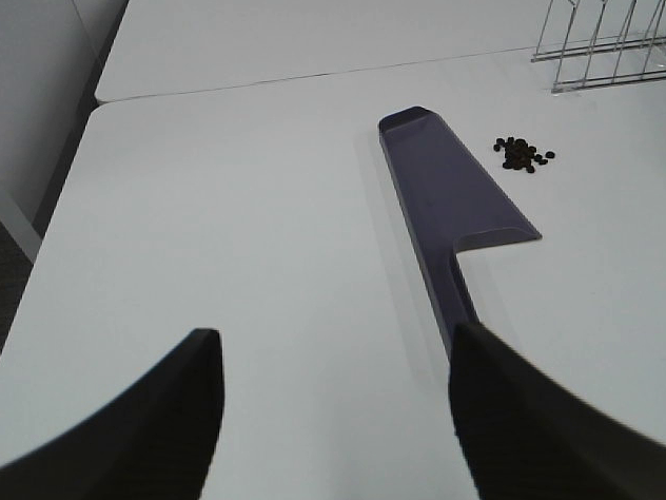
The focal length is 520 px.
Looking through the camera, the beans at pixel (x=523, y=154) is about 56.0 centimetres away.
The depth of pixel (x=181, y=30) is 81.4 centimetres.
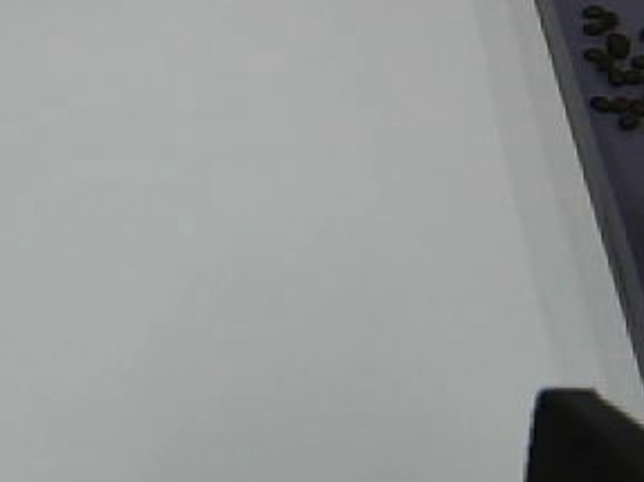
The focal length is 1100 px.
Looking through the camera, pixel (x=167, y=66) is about 54.3 centimetres away.
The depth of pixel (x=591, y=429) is 11.1 centimetres.
